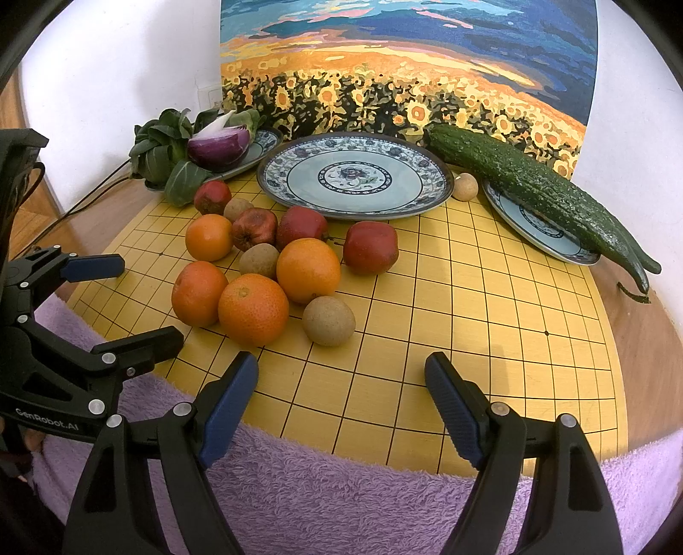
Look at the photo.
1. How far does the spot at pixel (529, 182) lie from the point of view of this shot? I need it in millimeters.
173 mm.
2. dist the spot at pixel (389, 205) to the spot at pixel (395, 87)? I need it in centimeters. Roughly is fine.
17 cm.
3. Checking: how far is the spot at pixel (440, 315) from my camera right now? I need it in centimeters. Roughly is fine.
14 cm.
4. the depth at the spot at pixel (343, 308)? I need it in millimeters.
120 mm.
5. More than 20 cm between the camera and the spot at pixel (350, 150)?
Yes.
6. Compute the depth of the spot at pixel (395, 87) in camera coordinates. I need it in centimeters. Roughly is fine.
23 cm.
